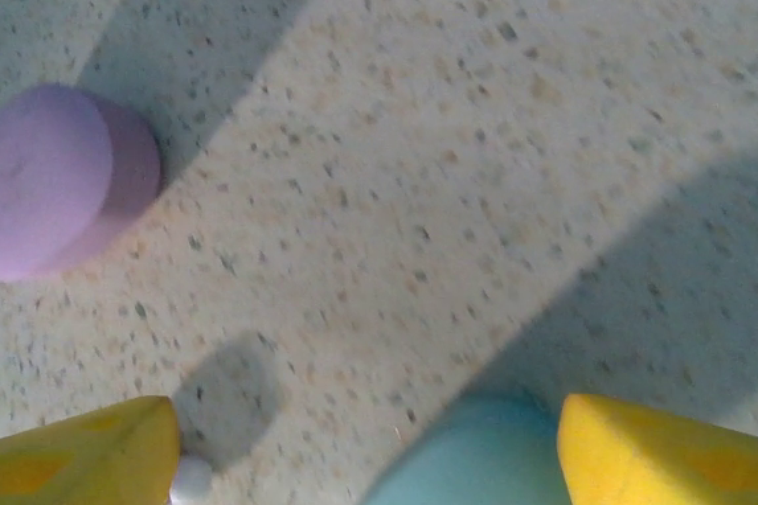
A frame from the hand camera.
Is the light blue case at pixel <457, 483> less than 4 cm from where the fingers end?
Yes.
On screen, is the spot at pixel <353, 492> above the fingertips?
No.
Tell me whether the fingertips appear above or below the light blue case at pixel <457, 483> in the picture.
Above.
